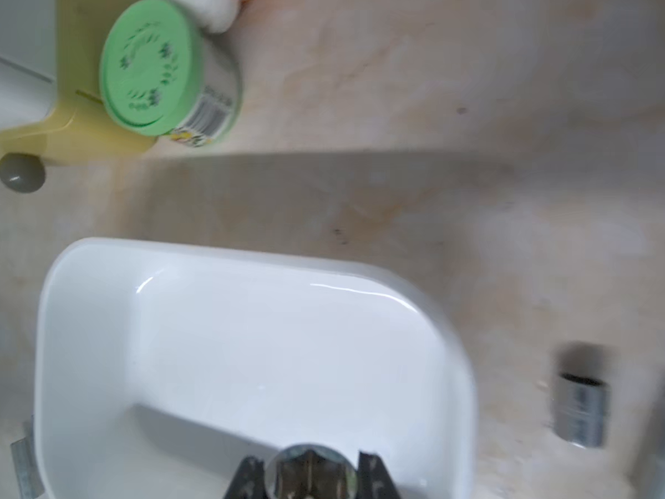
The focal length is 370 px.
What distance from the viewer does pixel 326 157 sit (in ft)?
0.73

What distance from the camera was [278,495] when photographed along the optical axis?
0.08 m

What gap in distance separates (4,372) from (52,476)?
183 millimetres

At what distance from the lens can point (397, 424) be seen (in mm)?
207

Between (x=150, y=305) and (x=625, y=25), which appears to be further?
(x=150, y=305)

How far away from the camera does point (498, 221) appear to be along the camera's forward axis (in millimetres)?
197

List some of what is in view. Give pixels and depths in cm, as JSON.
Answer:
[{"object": "socket", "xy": [310, 495], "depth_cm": 7.9}, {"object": "storage box", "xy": [51, 354], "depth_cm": 19.9}]

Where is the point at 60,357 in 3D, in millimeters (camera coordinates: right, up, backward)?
(-163, -60, -205)

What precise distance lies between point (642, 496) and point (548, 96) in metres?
0.17

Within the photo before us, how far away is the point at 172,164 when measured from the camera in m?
0.26

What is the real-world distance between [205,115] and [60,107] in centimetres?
7.8

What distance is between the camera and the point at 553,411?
7.08 inches

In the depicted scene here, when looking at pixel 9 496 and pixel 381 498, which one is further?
pixel 9 496

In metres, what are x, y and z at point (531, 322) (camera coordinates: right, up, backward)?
(0.096, -0.034, -0.192)

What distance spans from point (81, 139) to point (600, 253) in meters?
0.29

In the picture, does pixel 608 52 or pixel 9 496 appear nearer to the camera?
pixel 608 52

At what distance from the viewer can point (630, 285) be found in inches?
7.13

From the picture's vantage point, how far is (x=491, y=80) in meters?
0.20
